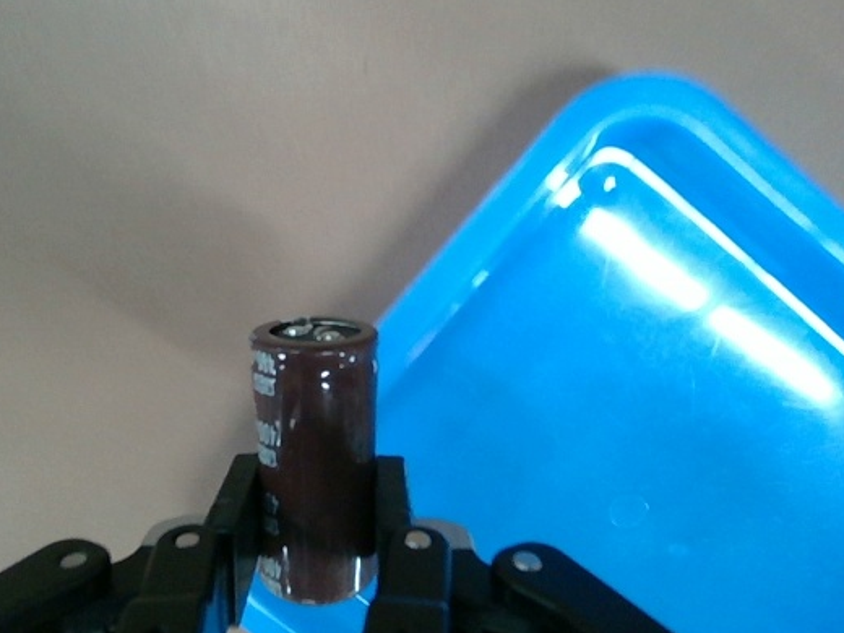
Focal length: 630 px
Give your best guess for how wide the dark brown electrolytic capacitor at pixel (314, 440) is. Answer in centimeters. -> Just about 2.7 cm.
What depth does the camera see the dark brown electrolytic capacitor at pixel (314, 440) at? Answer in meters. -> Roughly 0.141 m.
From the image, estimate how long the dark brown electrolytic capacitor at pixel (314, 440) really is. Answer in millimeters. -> Around 68 mm, longest side.
